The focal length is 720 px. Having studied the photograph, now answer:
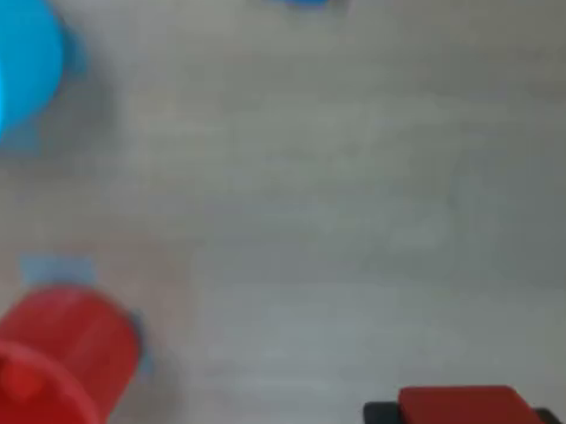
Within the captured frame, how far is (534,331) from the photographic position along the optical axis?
38.0 cm

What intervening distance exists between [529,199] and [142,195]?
200mm

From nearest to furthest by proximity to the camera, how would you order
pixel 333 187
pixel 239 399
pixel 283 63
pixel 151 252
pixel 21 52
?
pixel 21 52 < pixel 283 63 < pixel 333 187 < pixel 151 252 < pixel 239 399

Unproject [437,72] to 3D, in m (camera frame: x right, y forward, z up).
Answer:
(0.072, 0.331, 0.065)

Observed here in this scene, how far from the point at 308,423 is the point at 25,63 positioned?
0.258m

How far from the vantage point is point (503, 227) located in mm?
358

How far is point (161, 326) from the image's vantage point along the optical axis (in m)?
0.426

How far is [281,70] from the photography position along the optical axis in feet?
1.133

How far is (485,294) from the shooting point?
1.233 ft

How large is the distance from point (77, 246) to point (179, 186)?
7.4 cm

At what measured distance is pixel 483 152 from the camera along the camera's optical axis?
343 mm

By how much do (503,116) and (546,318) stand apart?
11.4cm

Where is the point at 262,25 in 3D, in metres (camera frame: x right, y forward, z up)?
(-0.009, 0.338, 0.088)

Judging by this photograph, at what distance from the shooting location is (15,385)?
432 mm

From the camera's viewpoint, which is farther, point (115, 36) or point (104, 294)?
point (104, 294)

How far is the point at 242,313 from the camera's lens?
1.348ft

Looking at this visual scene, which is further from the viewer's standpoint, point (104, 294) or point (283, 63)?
point (104, 294)

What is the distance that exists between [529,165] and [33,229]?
26.8 centimetres

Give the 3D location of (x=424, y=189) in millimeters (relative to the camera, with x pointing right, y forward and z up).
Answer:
(71, 357, 11)

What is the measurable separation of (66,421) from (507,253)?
266 mm

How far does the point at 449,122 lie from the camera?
1.115 ft

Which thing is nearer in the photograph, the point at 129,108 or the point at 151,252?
the point at 129,108

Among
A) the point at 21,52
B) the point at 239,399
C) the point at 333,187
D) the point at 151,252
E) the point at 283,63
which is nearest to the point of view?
the point at 21,52
